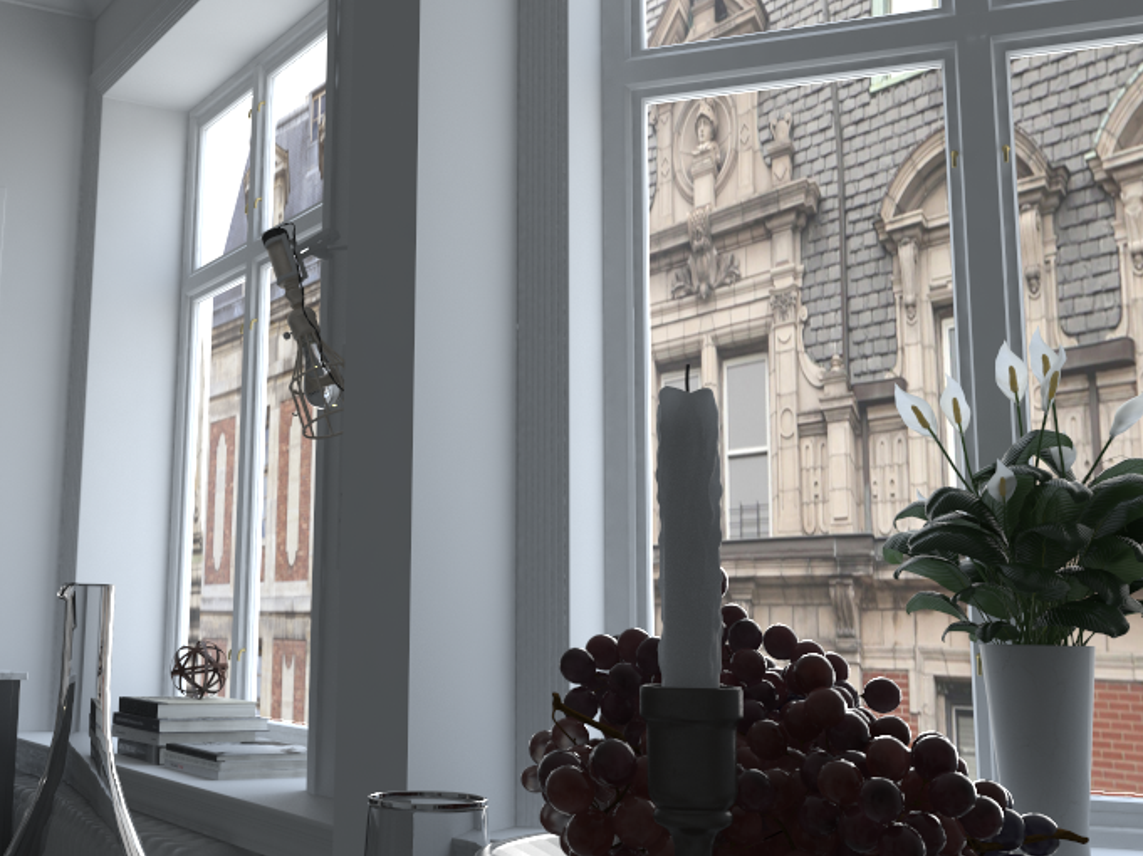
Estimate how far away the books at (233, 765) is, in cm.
342.1
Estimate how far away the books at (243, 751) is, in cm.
342.6
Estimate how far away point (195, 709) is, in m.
3.75
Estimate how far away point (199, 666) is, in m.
3.73
